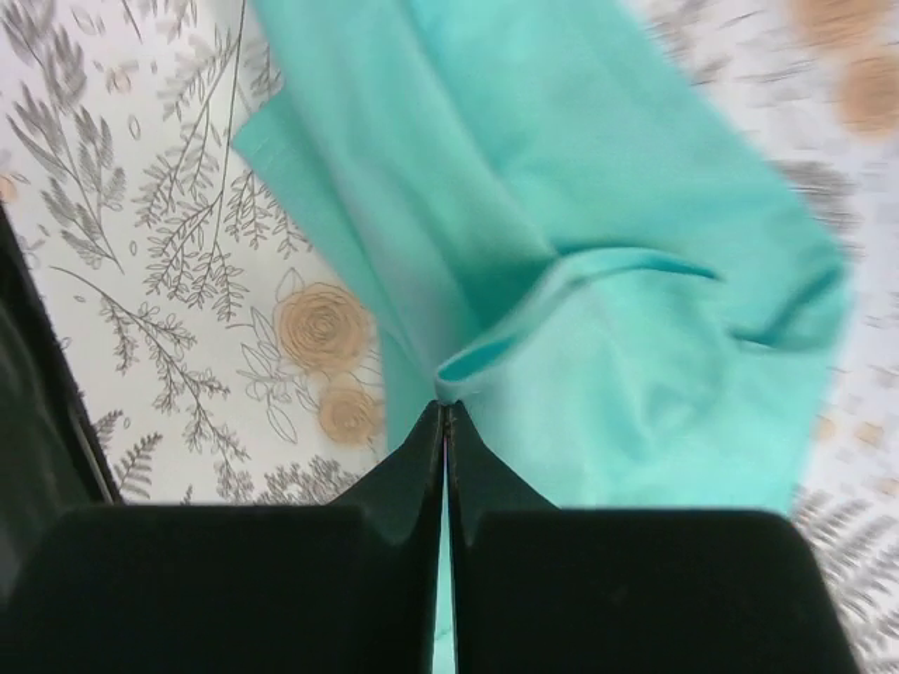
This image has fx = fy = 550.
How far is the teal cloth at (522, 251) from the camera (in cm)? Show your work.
Real span ≈ 21.7 cm
Endpoints: (316, 246), (841, 260)
Apparent span = sqrt((841 - 316)^2 + (260 - 246)^2) = 525 px
Distance from the camera = focal length * real span / apparent span = 550 * 21.7 / 525 = 22.7 cm
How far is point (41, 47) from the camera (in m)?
0.205
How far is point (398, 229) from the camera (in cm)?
20.8
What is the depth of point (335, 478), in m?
0.255
